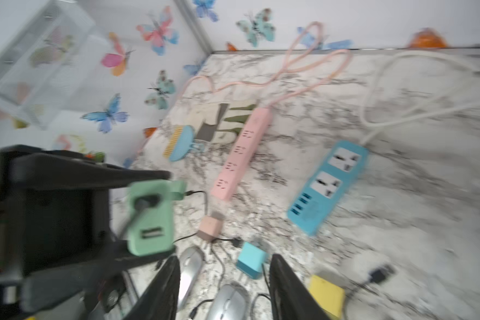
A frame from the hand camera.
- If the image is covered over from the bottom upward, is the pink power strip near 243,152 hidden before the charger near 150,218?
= no
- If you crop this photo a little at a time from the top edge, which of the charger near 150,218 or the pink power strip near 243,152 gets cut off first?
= the pink power strip
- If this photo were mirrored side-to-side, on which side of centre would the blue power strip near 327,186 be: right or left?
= left
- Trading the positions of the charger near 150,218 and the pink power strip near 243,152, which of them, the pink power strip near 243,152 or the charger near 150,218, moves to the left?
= the pink power strip
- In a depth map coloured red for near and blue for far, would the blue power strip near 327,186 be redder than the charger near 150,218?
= no
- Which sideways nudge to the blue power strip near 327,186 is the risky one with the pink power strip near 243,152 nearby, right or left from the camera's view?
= left
